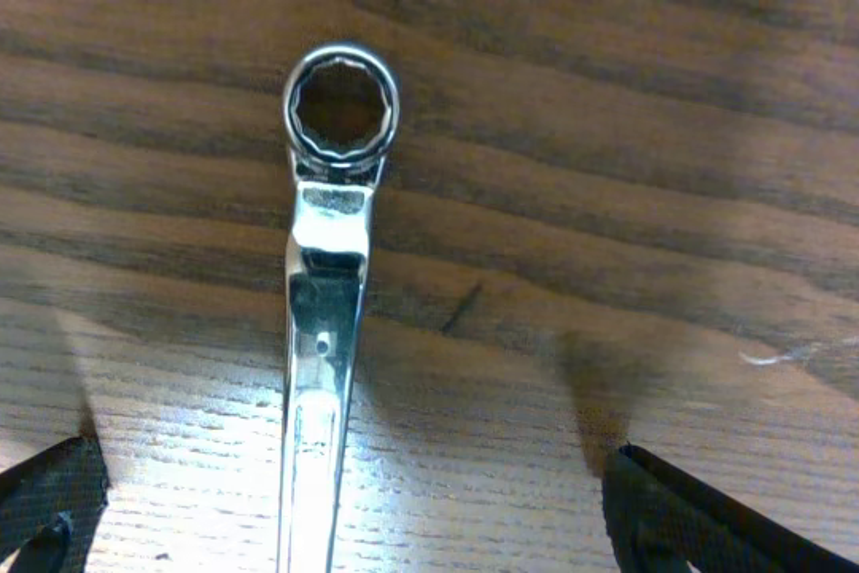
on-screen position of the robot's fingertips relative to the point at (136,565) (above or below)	above
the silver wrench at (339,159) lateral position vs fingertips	0.1 cm to the left
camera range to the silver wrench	7.3 cm
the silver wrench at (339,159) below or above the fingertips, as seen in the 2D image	above
